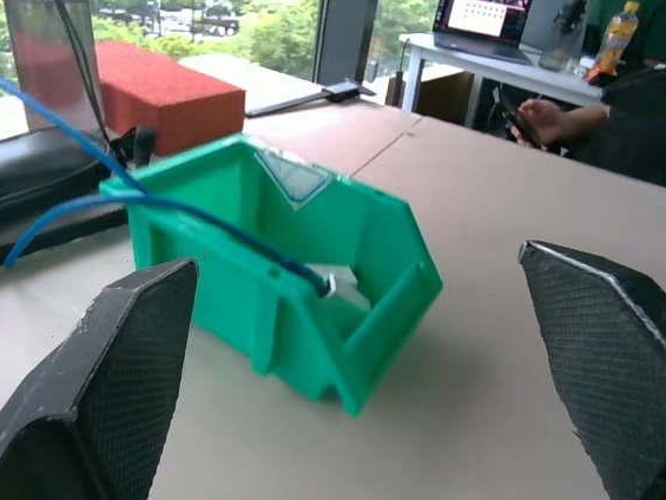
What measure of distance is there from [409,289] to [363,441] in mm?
85

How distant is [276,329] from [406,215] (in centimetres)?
10.7

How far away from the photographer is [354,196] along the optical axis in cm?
29.3

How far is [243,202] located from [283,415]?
0.522 feet

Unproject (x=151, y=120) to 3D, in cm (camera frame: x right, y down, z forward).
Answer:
(-17.7, -12.6, 44.5)

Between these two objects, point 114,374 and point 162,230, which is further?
point 162,230

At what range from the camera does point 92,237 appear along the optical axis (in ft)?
1.12

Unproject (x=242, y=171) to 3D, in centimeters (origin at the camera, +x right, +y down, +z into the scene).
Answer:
(-6.4, -5.6, 32.8)

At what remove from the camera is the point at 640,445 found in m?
0.07

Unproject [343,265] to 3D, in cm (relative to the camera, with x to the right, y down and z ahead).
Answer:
(0.7, 1.1, 31.3)

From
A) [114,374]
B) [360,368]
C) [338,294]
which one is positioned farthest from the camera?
[338,294]

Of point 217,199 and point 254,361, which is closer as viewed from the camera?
point 254,361

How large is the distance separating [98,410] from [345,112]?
26.96 inches

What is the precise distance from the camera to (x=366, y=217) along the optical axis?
0.964ft

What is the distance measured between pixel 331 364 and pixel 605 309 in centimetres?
14.8

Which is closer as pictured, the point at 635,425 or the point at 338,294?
the point at 635,425

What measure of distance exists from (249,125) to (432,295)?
1.309 ft

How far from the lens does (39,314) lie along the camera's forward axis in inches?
10.77

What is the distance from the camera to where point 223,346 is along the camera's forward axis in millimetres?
277

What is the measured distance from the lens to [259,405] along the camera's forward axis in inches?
9.73

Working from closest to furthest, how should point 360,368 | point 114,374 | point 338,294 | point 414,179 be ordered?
point 114,374 → point 360,368 → point 338,294 → point 414,179

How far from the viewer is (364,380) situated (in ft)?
0.73

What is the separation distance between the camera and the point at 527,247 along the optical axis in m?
0.10
